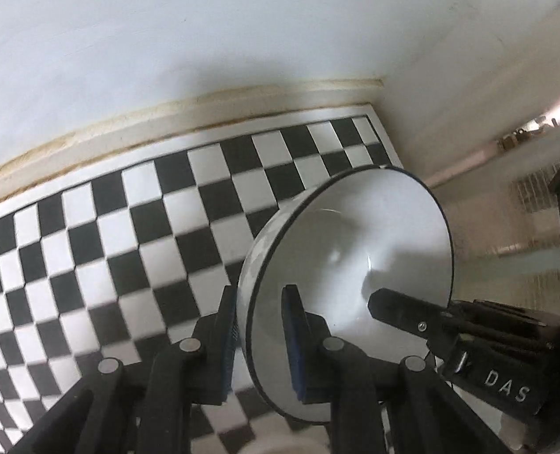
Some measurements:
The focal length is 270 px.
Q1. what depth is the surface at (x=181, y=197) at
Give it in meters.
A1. Around 0.233 meters.

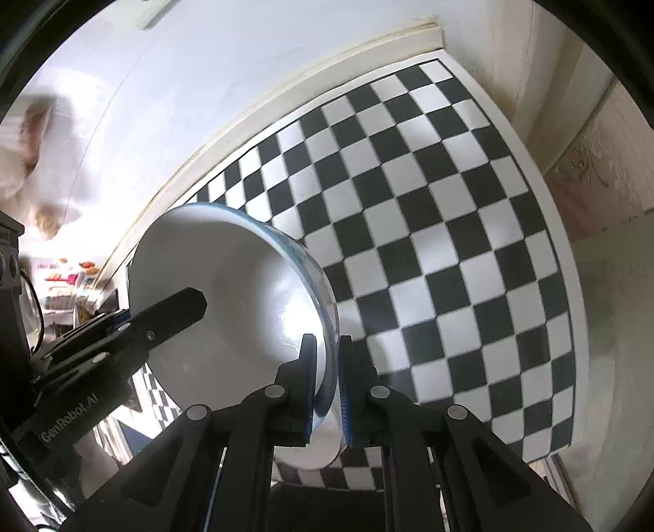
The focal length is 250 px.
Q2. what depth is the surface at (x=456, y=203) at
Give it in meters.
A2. Around 0.205 meters.

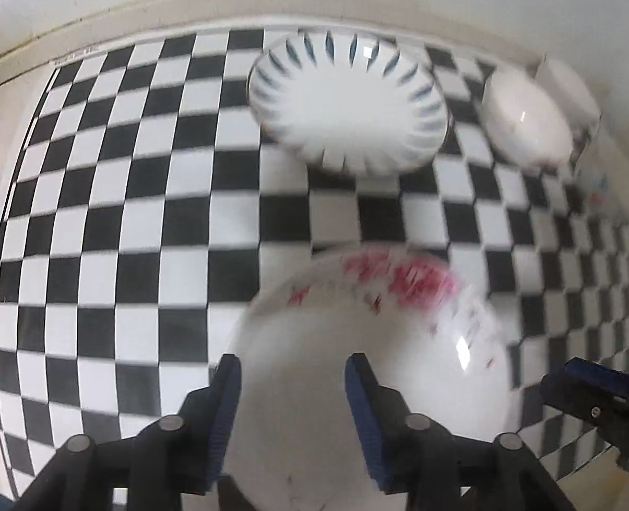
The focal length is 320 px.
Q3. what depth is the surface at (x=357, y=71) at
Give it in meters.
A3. Around 0.270 meters.

